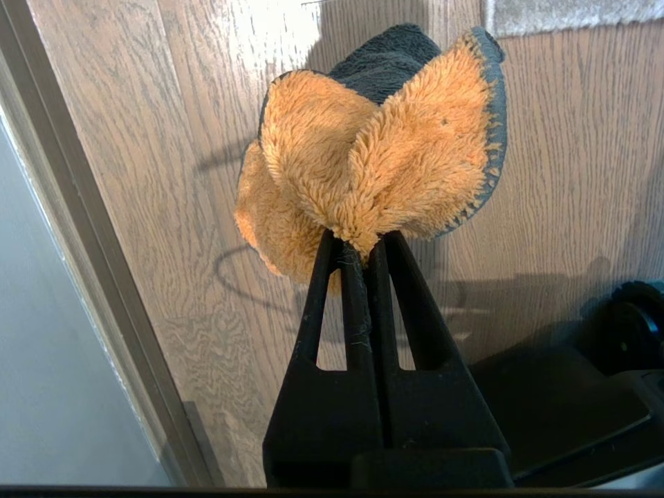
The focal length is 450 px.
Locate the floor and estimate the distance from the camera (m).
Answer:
[570,172], 0.478 m

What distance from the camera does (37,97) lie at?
399mm

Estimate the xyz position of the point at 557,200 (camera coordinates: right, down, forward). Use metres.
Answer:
(0.242, -0.052, 0.492)

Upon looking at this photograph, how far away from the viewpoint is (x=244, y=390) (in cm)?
61.9

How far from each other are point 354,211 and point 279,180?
33 mm

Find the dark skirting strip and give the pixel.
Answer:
[79, 229]

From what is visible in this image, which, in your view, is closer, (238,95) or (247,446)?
(238,95)

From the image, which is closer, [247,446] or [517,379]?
[517,379]

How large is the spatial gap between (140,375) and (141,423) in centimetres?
6.4

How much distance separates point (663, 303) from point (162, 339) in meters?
0.568

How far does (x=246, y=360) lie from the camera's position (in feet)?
1.952

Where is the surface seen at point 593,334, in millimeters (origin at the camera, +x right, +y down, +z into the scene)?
(328, 108, 571)

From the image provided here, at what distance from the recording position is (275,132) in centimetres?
15.4

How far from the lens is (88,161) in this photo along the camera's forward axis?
464 millimetres

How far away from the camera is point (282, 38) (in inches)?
16.37

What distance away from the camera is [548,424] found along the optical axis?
406 millimetres

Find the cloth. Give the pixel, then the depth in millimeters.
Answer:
(377,146), 127 millimeters

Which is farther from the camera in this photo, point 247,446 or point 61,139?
point 247,446

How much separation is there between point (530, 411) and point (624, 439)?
11.0cm

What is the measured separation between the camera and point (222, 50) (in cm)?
41.9
